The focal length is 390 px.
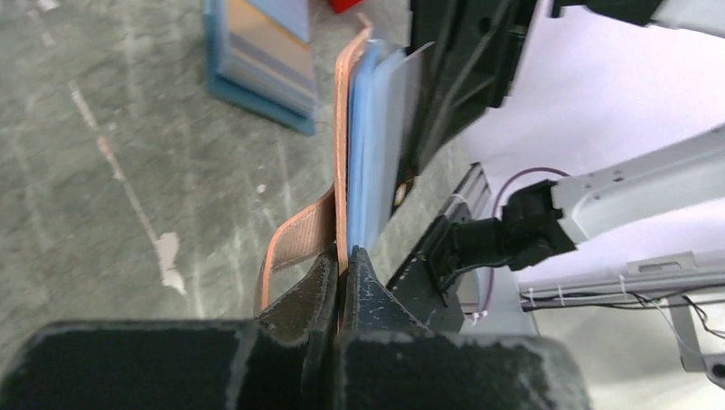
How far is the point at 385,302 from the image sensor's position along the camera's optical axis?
0.297 ft

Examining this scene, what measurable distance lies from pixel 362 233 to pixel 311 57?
23.9cm

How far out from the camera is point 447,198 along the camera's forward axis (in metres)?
0.57

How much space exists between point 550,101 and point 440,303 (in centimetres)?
44.1

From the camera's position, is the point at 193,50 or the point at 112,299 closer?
the point at 112,299

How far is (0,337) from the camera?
14.2 cm

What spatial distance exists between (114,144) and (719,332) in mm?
957

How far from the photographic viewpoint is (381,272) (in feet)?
1.22

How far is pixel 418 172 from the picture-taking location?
21.3cm

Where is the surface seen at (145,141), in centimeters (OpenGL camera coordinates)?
(-11.5, 3.4, -20.6)

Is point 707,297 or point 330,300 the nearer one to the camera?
point 330,300

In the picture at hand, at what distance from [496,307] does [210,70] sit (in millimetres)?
573

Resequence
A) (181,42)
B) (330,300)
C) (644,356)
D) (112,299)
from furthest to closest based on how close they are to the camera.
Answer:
(644,356) > (181,42) > (112,299) > (330,300)

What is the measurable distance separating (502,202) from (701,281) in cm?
35.1

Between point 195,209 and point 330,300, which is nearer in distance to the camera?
point 330,300

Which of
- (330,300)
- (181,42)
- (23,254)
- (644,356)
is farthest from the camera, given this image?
(644,356)

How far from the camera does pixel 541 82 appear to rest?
2.209ft

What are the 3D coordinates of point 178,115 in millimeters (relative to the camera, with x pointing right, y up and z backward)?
(-107, 52, -226)

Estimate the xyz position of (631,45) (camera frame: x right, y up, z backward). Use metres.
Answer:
(0.420, 0.249, -0.603)

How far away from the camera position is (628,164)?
1.323 ft

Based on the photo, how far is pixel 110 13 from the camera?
8.11 inches

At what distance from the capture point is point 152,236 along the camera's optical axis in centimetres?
19.7

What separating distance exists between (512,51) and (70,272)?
0.25 meters
